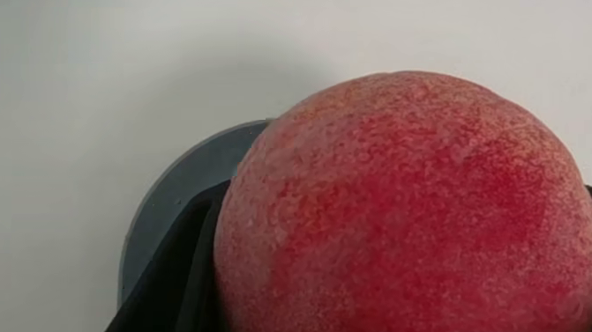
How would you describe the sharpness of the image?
Slightly soft and grainy.

Looking at this photo, would you say pixel (591, 299) is nearer to the camera than pixel (81, 281)?
Yes.

From the camera, how far is the spot at (175, 185)? (in m) A rough figure will do. Digits only.
0.16

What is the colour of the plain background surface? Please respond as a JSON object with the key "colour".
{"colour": "off-white"}

How far does the peach at (407, 283) lie from the point of view of this shot? (in m) A rough figure will do. Digits only.
0.07

How far is pixel (50, 306) from where the picture was taken? (in m) A rough figure will do. Digits only.
0.18

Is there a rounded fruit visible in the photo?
Yes, a rounded fruit is visible.

